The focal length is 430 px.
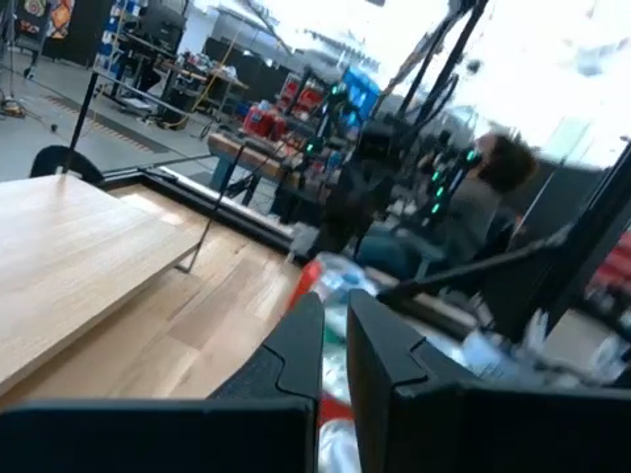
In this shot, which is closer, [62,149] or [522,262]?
[62,149]

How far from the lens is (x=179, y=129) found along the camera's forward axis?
5.201 metres

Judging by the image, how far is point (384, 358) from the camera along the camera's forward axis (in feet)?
0.228

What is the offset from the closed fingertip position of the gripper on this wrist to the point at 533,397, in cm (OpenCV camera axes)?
(1.6, -0.6, -7.3)

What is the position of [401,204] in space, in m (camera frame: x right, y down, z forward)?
(0.122, -0.046, 0.619)

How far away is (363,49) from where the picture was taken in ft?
15.396

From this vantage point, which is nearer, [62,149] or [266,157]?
[62,149]

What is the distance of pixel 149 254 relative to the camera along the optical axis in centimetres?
43.7

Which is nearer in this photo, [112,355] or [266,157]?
[112,355]

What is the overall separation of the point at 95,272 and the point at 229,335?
159 mm

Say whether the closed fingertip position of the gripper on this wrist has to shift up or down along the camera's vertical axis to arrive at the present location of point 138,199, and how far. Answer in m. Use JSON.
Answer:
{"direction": "up", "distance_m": 0.083}

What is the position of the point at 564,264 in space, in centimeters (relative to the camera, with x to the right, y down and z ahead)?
(41.6, 4.7, 73.7)

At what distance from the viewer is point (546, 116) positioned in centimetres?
442.1

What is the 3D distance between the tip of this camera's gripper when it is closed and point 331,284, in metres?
0.247

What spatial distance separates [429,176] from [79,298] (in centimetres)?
46.9

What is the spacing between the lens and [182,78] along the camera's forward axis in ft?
16.210

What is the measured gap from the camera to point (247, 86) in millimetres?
4862

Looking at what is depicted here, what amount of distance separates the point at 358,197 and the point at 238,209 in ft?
1.135

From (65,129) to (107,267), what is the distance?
4293mm

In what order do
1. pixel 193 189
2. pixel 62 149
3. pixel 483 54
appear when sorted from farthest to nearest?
pixel 483 54 → pixel 193 189 → pixel 62 149

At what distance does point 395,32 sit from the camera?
4.635m

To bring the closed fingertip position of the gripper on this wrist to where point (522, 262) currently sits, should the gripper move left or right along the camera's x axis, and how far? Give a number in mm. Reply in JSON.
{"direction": "right", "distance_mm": 351}

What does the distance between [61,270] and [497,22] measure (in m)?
5.078

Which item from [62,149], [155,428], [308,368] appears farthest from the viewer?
[62,149]

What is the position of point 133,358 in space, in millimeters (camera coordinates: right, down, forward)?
(-156, 104, 353)

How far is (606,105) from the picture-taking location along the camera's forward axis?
429.2 cm

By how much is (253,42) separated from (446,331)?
469.4 cm
